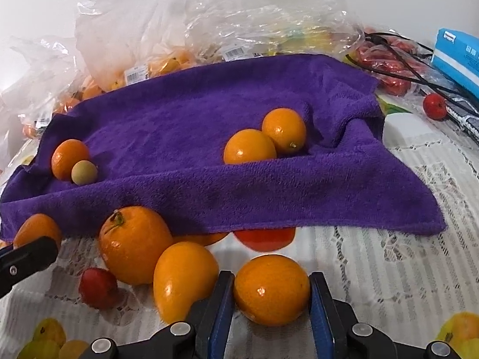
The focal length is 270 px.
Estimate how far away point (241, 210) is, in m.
0.148
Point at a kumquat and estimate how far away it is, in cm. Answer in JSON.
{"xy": [272, 290], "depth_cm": 10.1}
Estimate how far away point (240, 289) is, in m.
0.106
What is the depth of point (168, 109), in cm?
27.7
